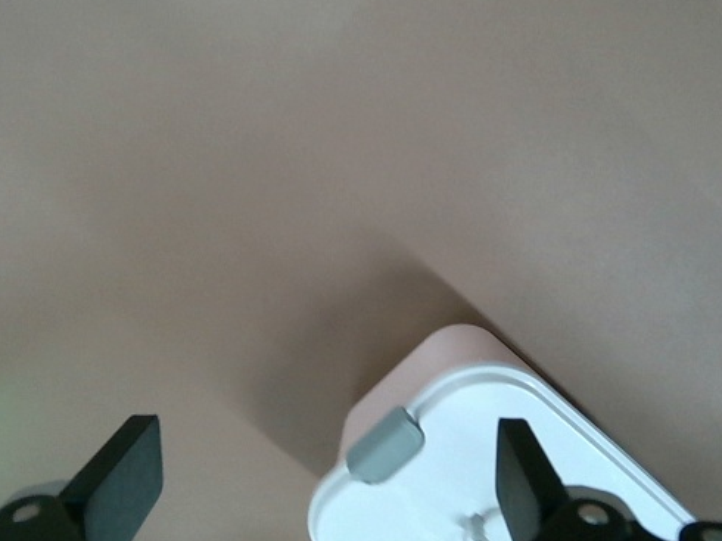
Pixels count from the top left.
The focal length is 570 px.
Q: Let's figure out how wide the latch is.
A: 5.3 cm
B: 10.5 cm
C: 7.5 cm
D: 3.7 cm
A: D
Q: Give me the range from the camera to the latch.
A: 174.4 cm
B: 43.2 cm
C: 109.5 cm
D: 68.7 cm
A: B
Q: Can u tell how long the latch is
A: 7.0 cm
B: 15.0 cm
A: A
